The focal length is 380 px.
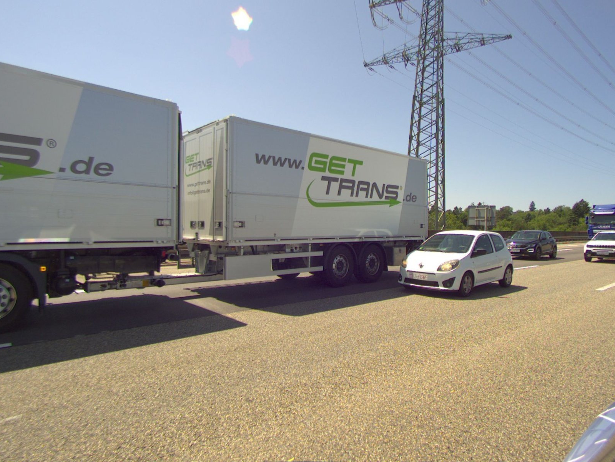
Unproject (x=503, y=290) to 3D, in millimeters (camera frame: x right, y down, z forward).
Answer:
(4836, 1400, 9466)

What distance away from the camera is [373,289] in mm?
9357

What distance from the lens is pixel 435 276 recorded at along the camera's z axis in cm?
860

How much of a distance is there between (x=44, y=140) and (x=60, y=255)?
181 cm

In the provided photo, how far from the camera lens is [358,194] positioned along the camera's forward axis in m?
10.1

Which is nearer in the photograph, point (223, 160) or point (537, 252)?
point (223, 160)

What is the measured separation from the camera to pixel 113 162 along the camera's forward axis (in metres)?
6.15

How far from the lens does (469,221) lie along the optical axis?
3614 centimetres

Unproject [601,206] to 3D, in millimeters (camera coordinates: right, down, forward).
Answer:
(26681, -2175, 34816)

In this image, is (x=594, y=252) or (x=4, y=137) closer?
(x=4, y=137)

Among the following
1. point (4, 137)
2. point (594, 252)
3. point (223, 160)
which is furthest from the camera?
point (594, 252)

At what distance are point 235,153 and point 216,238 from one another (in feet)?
5.79

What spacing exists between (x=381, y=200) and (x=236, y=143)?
189 inches

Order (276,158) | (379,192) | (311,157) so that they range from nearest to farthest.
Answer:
(276,158) < (311,157) < (379,192)

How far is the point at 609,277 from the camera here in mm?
12302

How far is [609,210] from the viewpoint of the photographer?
111 ft

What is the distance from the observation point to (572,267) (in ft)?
51.6

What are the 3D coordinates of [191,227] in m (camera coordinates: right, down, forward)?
(-2.70, -0.08, 8.84)

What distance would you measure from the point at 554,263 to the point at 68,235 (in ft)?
63.2

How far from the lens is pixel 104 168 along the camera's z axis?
238 inches

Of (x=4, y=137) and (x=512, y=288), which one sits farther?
(x=512, y=288)

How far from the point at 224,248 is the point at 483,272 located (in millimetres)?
6047

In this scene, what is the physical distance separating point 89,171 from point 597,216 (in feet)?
139
